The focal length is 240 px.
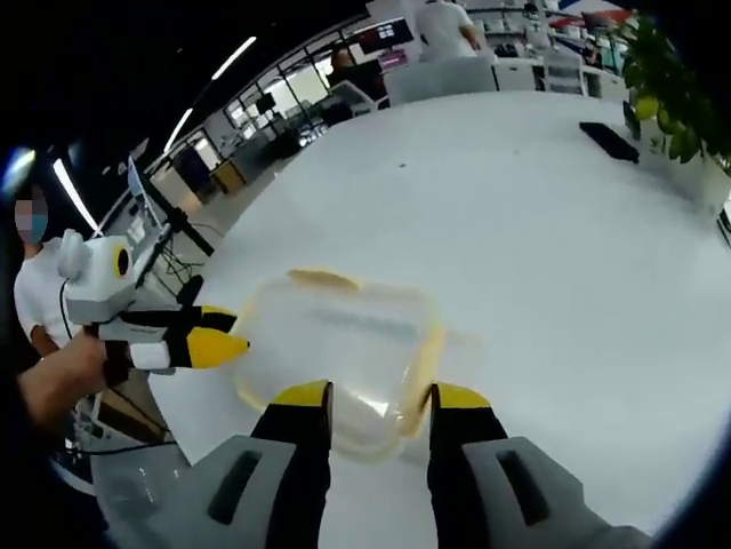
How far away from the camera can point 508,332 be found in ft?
0.575

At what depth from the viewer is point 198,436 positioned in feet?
0.709

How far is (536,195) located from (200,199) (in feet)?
20.901

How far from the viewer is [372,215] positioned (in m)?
0.344

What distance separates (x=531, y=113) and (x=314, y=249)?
61.3cm

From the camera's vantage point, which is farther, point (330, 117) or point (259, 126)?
point (259, 126)

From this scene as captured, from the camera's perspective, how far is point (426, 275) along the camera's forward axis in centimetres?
24.4

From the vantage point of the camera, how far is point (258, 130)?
4.025 metres

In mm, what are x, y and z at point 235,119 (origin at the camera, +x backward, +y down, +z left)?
(-4100, -3766, 3304)

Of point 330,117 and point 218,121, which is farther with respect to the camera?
point 218,121

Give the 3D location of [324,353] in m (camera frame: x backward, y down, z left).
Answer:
(-0.225, 0.073, 0.049)

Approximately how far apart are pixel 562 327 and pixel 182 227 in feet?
3.186

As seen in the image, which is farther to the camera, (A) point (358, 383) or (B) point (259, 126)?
(B) point (259, 126)

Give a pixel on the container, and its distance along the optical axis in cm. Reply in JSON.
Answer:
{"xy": [342, 336], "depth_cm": 23.3}

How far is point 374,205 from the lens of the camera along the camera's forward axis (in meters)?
0.361

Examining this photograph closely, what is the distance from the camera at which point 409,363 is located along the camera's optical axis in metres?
0.187

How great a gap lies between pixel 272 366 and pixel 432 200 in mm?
291

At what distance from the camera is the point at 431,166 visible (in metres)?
0.375
